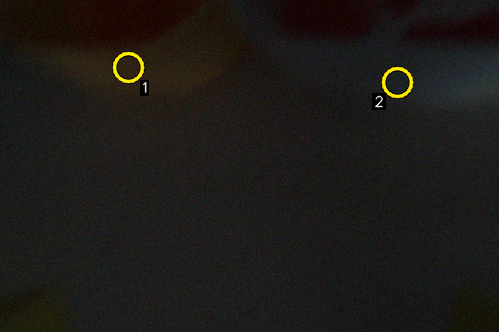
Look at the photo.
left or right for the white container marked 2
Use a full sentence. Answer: Compared with the jaws, the white container marked 2 is off to the right.
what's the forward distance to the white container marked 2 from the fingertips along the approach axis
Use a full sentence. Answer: In the gripper's forward direction, the gap from the tips to the white container marked 2 measures 11.4 cm.
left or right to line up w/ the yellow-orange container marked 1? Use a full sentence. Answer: For alignment with the yellow-orange container marked 1, the direction of travel is left.
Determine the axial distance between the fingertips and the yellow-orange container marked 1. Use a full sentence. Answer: Depth-wise, along the approach, the yellow-orange container marked 1 lies in front of the fingers by 15.1 cm.
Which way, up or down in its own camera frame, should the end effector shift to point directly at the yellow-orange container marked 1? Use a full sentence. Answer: Pointing the TCP at the yellow-orange container marked 1 means moving it in the image up.
